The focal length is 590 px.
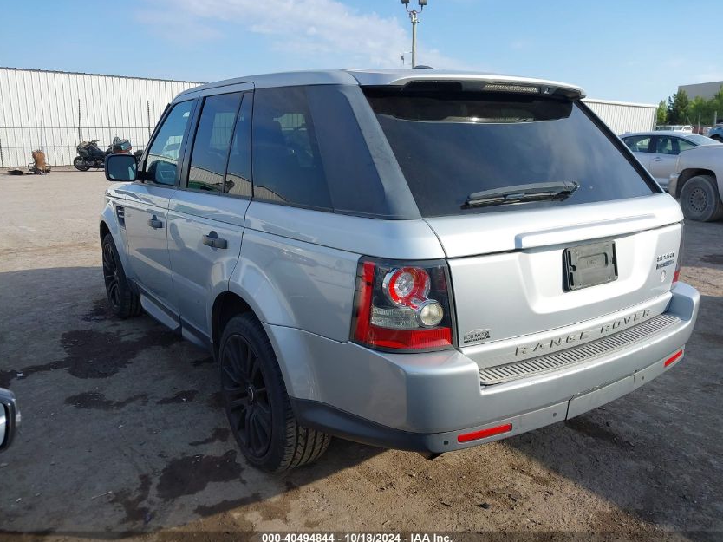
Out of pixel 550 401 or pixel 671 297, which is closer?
pixel 550 401

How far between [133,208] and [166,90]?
33055 mm

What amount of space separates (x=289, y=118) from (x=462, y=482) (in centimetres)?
196

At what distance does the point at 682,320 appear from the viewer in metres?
2.92

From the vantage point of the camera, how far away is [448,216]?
222 centimetres

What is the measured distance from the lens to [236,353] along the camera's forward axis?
3.03 m

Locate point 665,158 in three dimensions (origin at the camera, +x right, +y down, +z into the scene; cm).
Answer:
(648, -240, 1260)

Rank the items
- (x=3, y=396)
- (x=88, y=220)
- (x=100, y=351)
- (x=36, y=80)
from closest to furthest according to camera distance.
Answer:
(x=3, y=396) → (x=100, y=351) → (x=88, y=220) → (x=36, y=80)

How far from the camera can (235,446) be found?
3248 millimetres

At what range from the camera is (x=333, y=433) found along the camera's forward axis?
7.94 ft

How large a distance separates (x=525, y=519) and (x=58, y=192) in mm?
17587

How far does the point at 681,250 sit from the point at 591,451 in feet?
3.81

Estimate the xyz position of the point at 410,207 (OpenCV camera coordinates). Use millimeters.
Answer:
(181, -234, 2184)

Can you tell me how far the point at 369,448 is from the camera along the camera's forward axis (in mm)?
3229

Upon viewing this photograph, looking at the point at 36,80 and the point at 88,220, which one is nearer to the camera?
the point at 88,220

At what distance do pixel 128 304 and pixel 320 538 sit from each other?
3.44 m

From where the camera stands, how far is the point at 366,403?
2.23 meters

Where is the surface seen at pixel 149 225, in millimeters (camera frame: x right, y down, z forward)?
(-1489, -323, 4148)

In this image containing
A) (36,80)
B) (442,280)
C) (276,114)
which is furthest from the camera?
(36,80)

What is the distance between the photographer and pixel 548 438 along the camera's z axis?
3294 mm

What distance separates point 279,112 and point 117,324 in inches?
128

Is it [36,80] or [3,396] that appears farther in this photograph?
[36,80]

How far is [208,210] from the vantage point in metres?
3.27
